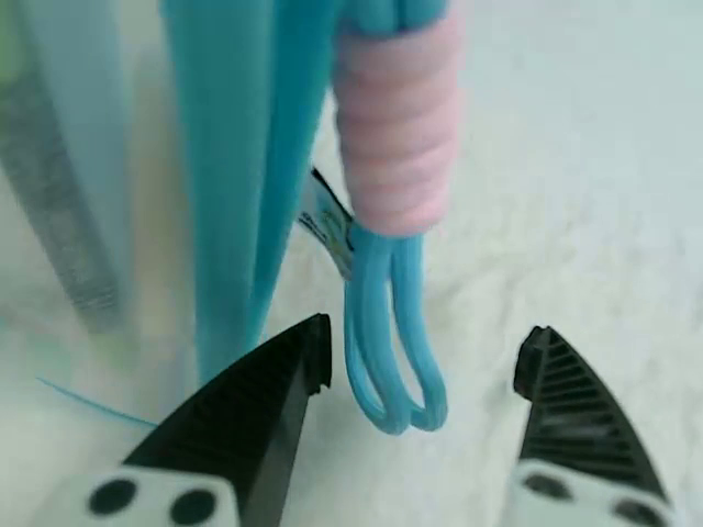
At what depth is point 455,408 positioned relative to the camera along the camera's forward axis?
0.177 meters

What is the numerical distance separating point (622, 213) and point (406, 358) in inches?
4.44

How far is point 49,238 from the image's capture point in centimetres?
21.6

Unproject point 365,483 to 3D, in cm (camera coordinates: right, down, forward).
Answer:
(0.1, 7.4, 16.6)

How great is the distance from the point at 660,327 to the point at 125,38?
0.298 meters

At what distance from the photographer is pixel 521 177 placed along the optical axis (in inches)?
8.75

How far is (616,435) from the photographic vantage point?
8.3 centimetres

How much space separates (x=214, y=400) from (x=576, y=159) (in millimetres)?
194

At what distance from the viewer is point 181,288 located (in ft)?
0.669

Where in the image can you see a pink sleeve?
[398,131]

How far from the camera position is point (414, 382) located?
18.4 centimetres

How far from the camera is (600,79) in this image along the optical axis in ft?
0.812

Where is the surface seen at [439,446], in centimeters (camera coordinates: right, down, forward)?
(2.7, 6.3, 17.1)

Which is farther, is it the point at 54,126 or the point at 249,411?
the point at 54,126

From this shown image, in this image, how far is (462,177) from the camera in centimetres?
22.3

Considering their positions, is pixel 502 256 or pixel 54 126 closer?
pixel 502 256

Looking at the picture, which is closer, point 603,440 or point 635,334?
point 603,440

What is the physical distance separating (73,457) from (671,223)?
0.249 meters
